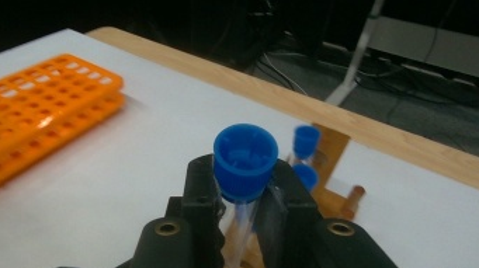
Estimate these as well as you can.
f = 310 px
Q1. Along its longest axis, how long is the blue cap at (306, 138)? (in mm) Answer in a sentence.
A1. The length of the blue cap at (306, 138) is about 21 mm.

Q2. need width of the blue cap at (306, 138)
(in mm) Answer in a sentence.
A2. The width of the blue cap at (306, 138) is 14 mm.

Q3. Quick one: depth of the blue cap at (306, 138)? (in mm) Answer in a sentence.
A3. The picture puts the blue cap at (306, 138) at a depth of 192 mm.

